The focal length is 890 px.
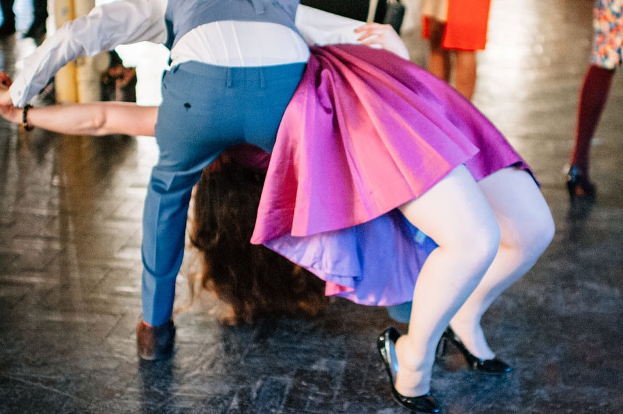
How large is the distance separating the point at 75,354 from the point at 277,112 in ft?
3.79

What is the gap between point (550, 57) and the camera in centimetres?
742

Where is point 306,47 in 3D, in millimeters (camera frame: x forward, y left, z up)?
(2547, 12, 459)

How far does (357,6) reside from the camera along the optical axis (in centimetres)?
388

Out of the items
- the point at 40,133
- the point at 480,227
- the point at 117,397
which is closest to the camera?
the point at 480,227

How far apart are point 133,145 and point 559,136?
8.21ft

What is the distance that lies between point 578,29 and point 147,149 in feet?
18.0

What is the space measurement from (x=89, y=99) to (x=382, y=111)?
3.69m

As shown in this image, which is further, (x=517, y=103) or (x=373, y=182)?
(x=517, y=103)

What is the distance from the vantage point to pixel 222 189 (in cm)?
295

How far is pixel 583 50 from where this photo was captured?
7807mm

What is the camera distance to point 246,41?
2414 mm

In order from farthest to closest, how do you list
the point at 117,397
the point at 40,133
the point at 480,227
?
1. the point at 40,133
2. the point at 117,397
3. the point at 480,227

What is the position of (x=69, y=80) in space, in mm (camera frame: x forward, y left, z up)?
(5598, 1488, 780)

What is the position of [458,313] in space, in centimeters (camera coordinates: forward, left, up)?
(289, -48, -35)

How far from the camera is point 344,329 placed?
10.4 ft

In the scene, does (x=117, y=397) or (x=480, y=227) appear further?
(x=117, y=397)

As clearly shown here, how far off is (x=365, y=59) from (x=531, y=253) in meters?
0.76

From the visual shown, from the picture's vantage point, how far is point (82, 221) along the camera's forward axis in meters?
4.05

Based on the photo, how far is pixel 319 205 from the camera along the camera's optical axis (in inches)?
93.3

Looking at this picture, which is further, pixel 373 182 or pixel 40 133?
pixel 40 133

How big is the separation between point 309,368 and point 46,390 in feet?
2.67

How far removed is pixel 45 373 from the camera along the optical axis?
2.90m
